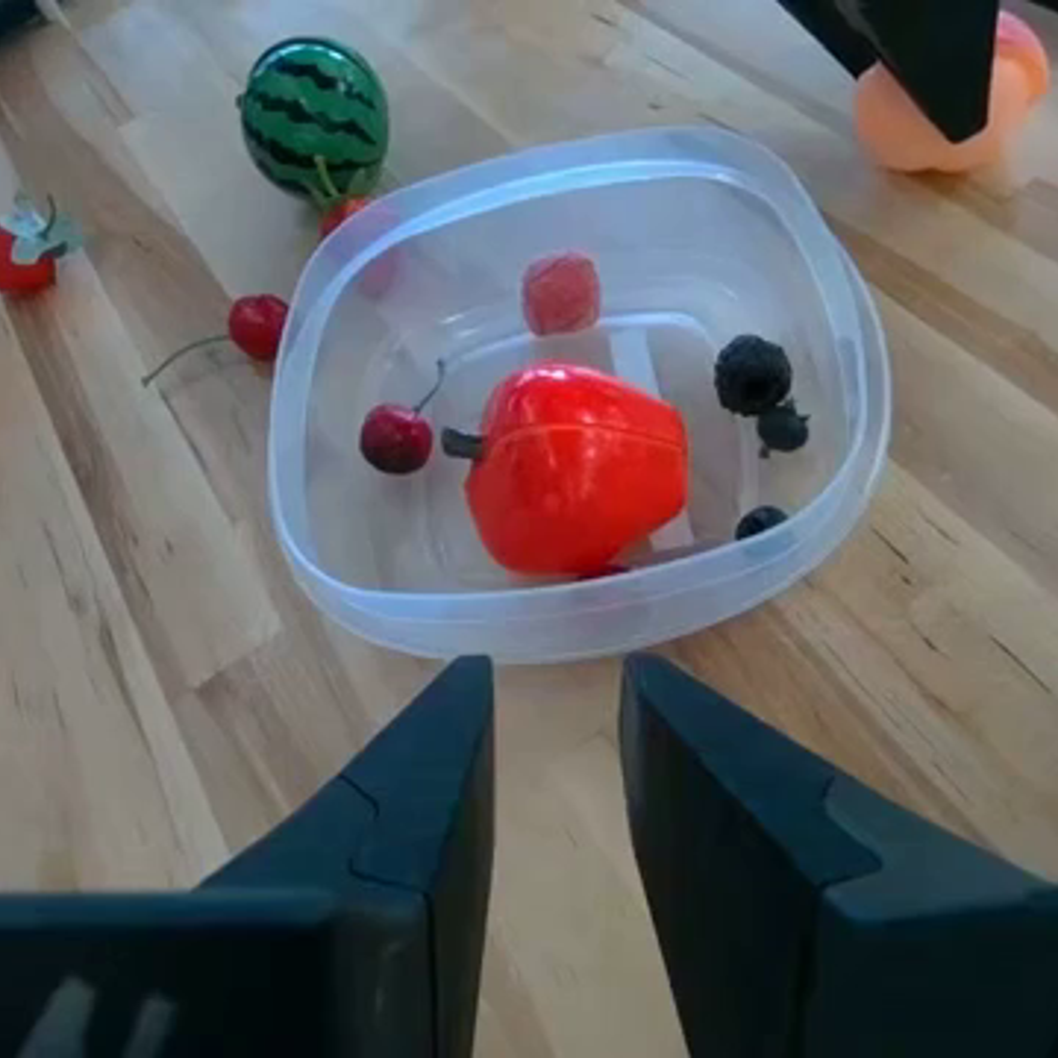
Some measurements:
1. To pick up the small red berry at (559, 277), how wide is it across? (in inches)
Best guess: 1.0 inches.
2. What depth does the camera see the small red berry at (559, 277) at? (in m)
Somewhere near 0.339 meters.
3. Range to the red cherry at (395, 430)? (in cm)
The depth is 31.8 centimeters.
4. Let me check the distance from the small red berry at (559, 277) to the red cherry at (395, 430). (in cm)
8.2 centimeters
